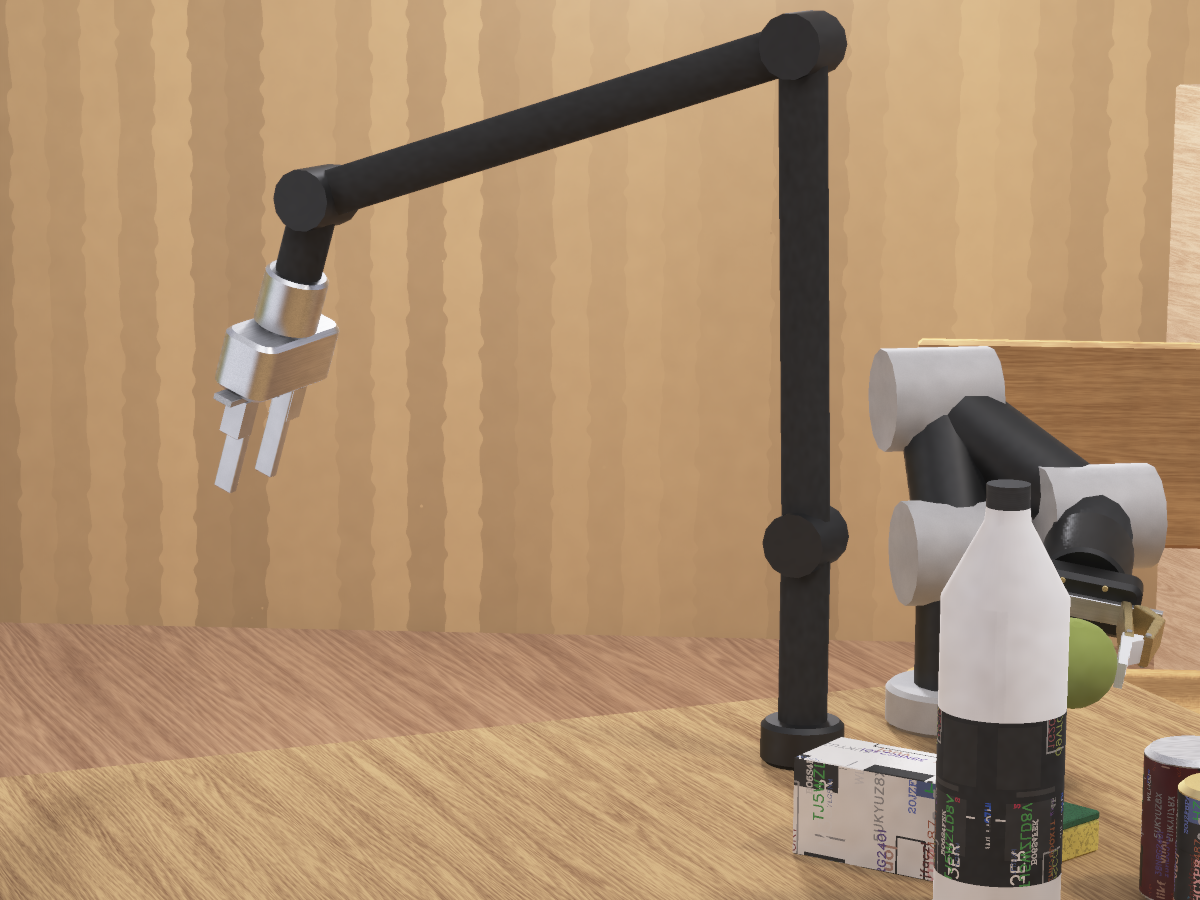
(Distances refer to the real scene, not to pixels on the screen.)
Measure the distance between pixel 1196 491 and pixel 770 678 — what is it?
1917mm

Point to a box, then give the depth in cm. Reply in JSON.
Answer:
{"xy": [866, 806], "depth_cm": 245.0}

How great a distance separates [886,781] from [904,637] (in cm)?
360.4

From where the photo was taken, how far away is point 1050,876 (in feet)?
7.553

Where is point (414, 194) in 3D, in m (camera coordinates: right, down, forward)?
(-0.327, -0.450, 5.931)

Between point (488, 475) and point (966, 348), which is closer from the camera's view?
point (966, 348)

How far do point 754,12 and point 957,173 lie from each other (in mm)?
451

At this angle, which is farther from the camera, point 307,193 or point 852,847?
point 307,193

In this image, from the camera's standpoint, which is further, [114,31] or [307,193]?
[114,31]

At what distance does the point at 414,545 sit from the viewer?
6.047 metres

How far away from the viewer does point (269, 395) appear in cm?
284.5

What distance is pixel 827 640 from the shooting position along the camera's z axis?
271.4 centimetres

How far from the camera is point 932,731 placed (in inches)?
110.42

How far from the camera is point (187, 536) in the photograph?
6069 mm

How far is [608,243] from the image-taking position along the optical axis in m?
5.926

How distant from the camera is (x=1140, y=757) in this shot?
2.757 m

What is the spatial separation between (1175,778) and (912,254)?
3597 millimetres

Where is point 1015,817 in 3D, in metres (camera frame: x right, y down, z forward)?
(0.281, 0.249, 2.280)
